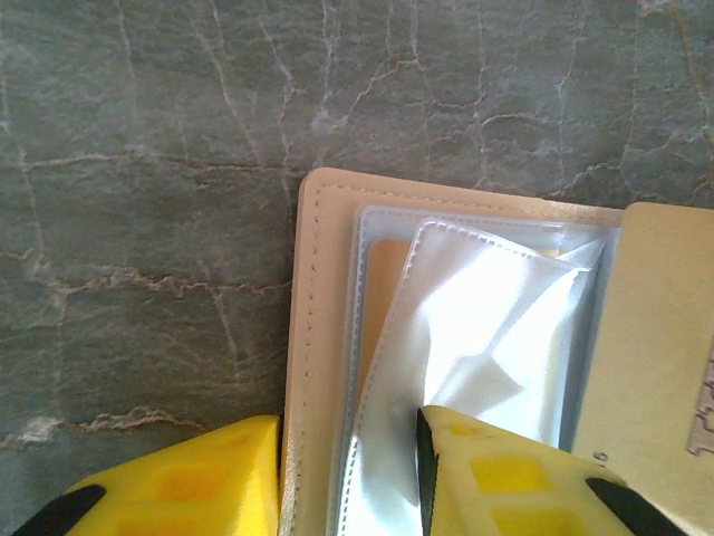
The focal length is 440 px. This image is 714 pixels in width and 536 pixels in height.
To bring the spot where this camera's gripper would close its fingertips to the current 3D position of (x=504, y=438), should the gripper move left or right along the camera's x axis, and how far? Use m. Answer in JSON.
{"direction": "right", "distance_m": 0.025}

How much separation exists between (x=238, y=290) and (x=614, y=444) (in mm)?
88

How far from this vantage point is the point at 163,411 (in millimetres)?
85

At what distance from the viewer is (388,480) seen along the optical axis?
98 millimetres

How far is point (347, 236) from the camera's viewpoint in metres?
0.091

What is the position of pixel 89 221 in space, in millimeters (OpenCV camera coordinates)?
(-46, -8, 77)

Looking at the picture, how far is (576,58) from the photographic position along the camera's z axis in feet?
0.341

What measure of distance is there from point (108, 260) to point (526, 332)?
91mm

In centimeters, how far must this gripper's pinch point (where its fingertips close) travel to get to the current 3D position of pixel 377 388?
1.0

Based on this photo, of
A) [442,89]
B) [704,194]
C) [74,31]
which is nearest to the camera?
[74,31]

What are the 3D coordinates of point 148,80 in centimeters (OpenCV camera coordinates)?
(-3.6, -3.3, 7.7)

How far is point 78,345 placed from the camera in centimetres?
7.9

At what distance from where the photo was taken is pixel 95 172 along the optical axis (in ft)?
0.251

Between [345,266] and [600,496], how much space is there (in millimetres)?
57

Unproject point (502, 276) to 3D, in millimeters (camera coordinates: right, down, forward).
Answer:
(35, 2, 101)

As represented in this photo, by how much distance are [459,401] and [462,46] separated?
0.079 metres

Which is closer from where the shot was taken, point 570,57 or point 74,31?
point 74,31

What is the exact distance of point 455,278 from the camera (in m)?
0.098

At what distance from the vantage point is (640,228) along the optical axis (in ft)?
0.306

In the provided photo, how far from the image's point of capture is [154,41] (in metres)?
0.077

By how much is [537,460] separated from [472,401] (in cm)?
3.4

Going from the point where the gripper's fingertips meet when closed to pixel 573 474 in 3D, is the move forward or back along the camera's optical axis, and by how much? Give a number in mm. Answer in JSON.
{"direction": "back", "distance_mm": 30}

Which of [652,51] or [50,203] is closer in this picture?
[50,203]

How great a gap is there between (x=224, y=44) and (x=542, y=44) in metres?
0.071

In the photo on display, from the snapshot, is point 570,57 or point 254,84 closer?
point 254,84

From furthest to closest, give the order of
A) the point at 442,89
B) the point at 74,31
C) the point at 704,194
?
the point at 704,194, the point at 442,89, the point at 74,31

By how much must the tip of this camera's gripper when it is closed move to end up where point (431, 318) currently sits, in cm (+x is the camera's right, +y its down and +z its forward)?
(1.6, -2.4, 0.3)
